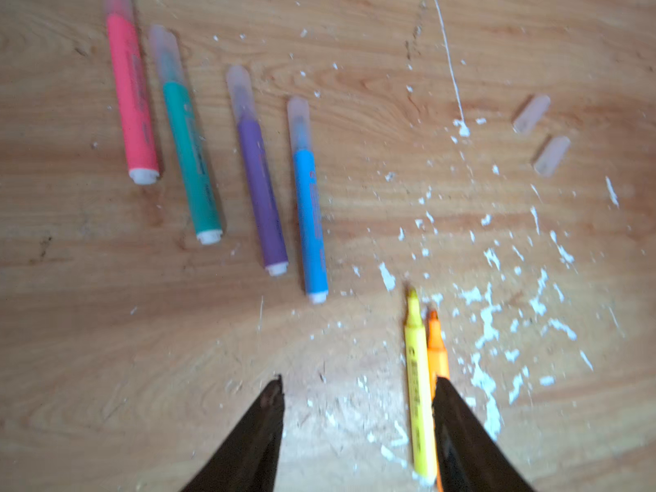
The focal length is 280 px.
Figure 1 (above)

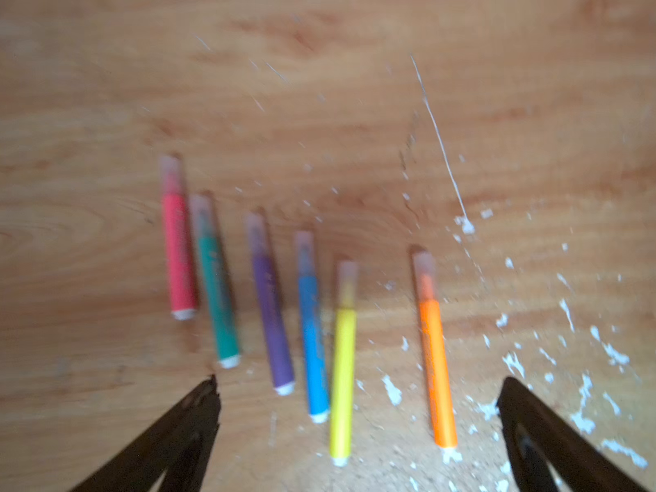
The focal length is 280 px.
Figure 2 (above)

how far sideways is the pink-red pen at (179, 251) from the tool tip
Left by 14 cm.
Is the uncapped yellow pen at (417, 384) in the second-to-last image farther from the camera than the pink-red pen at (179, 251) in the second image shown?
No.
